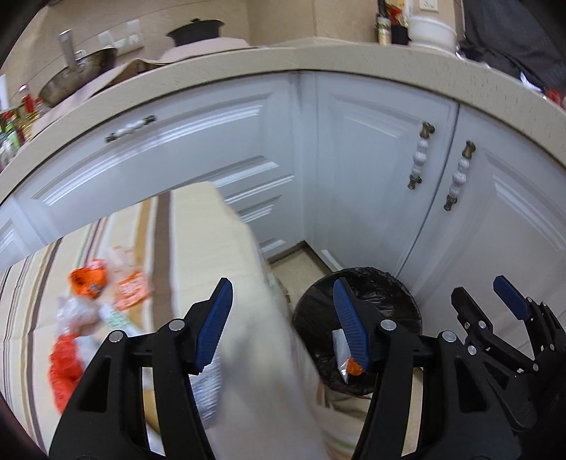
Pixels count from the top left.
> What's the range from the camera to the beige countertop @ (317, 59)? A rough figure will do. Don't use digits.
Thirty-six centimetres
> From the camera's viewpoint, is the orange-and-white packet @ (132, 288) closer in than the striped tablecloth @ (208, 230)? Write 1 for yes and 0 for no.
1
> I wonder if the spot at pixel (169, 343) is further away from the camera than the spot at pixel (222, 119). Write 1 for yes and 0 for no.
0
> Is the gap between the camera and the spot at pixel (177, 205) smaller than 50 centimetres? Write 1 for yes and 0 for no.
1
